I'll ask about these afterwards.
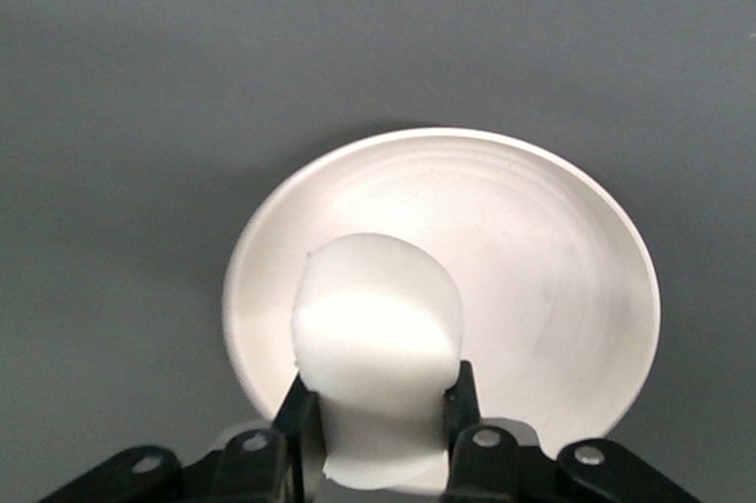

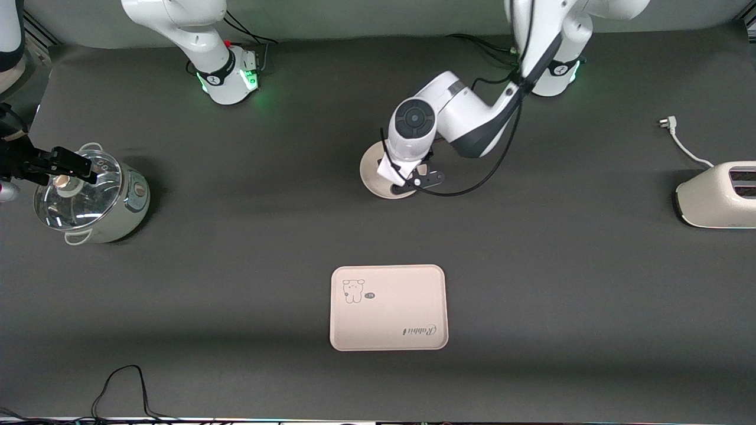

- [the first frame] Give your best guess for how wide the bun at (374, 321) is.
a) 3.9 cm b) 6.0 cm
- a
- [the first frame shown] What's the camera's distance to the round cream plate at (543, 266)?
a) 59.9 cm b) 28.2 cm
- b
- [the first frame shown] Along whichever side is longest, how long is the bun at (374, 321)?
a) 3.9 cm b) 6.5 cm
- b
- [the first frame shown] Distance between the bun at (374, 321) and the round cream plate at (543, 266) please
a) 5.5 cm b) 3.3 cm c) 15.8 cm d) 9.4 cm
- c
